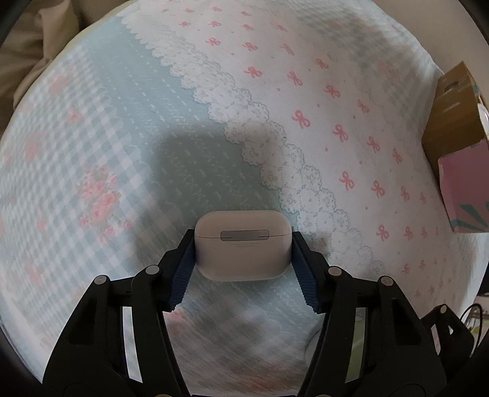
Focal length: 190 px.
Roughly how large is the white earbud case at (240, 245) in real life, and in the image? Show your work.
Physical size: about 4.6 cm
Edges: (195, 246), (291, 245)
Apparent size = sqrt((291 - 195)^2 + (246 - 245)^2) = 96 px
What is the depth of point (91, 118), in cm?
9.8
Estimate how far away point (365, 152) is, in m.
0.10
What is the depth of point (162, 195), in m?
0.09
